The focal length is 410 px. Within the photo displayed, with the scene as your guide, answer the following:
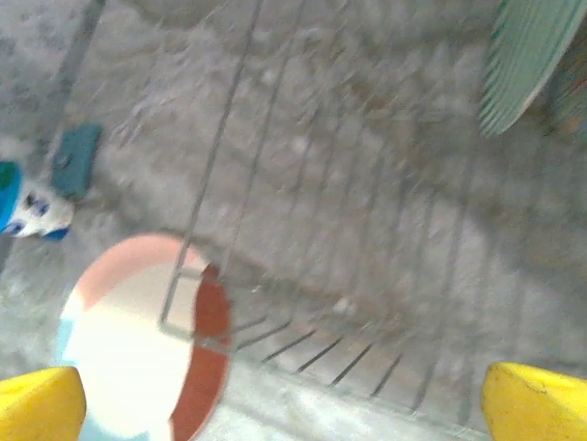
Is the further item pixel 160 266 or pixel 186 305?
pixel 160 266

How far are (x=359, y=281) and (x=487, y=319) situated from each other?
111mm

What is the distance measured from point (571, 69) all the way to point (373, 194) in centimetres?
18.9

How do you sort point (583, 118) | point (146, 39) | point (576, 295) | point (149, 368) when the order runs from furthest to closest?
point (146, 39), point (149, 368), point (583, 118), point (576, 295)

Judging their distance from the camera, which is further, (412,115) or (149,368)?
(149,368)

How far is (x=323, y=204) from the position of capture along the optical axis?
417 mm

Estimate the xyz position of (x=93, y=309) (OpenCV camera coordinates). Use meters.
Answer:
(-0.250, 0.112, 0.493)

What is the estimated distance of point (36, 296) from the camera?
1.781 ft

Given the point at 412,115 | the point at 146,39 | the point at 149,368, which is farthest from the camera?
the point at 146,39

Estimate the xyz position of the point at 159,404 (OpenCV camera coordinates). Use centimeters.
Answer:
(-14.4, 19.6, 42.1)

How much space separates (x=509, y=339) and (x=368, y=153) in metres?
0.210

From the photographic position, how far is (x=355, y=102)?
438 millimetres

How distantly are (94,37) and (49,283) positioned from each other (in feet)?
1.338

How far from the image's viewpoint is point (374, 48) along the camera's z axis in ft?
1.469

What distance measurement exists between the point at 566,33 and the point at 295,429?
1.143ft

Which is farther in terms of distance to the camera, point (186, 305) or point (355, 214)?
point (186, 305)

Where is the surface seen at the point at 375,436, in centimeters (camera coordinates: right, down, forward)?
(6.9, 18.2, 33.6)

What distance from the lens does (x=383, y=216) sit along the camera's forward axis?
0.389m

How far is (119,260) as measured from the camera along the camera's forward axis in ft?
1.627

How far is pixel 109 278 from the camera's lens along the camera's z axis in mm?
495

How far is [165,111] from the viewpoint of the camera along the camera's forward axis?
54.7cm

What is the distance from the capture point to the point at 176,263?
0.462 metres

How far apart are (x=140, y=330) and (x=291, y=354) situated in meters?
0.190
